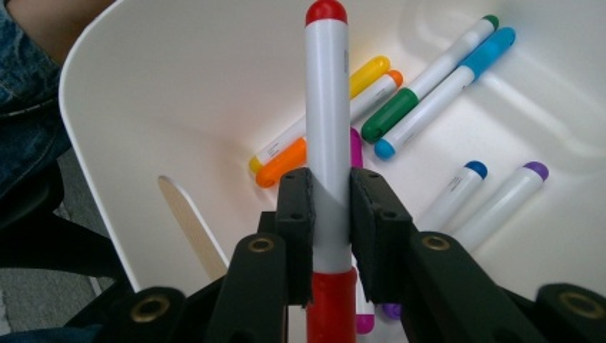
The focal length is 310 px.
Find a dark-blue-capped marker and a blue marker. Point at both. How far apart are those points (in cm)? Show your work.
Dark-blue-capped marker: at (460, 186), depth: about 21.0 cm
Blue marker: at (458, 70), depth: about 22.8 cm
Gap across the image: about 8.5 cm
Depth gap = 22.8 - 21.0 = 1.8 cm
Straight-line distance = sqrt(gap across the image^2 + depth gap^2) = sqrt(8.5^2 + 1.8^2) = 8.7 cm
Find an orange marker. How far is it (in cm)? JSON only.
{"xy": [286, 162], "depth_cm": 23.0}
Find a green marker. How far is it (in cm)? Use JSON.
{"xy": [399, 107], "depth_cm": 22.7}
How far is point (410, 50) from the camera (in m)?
0.253
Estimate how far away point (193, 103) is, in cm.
18.1
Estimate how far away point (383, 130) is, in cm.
22.6
